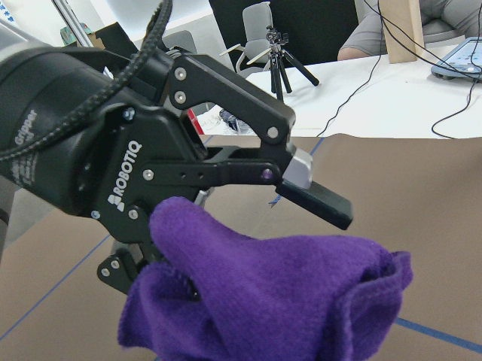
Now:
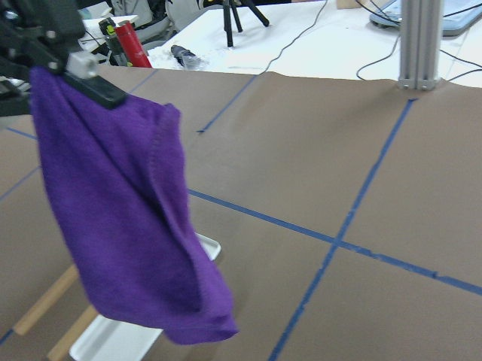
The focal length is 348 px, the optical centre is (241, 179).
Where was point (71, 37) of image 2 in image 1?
moved
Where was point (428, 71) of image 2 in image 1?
out of view
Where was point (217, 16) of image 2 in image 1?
[263, 78]
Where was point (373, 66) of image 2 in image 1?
[450, 120]
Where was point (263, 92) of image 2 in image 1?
[336, 157]
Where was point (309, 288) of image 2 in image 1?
out of view
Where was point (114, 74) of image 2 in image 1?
hidden
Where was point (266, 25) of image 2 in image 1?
[316, 84]
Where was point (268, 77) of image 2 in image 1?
[338, 139]
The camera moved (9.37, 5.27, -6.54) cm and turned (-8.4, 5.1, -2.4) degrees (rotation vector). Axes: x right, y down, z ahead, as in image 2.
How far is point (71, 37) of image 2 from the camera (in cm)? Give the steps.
Match in image 1: it moved, so can't triangulate
Depth by eye ≈ 26.0 cm
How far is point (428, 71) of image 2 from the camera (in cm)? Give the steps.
Match in image 1: out of view, so can't triangulate
Depth by eye ≈ 63.0 cm
